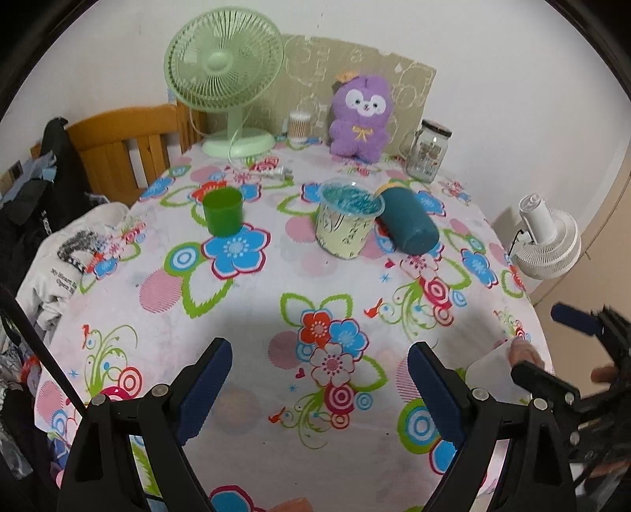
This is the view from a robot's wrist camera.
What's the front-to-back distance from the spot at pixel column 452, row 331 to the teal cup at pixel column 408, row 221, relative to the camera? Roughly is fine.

It's 0.05 metres deeper.

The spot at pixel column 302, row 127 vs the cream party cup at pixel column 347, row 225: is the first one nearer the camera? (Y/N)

N

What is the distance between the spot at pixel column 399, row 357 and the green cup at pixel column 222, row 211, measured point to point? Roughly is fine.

They're about 0.25 metres apart.

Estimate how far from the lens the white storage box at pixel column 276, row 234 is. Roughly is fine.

This photo doesn't show any white storage box.

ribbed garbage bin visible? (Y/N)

N

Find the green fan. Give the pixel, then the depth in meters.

column 225, row 79, 0.29 metres

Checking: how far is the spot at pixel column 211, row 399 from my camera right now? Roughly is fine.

0.08 metres.

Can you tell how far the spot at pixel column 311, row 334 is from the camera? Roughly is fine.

Looks like 0.23 metres.

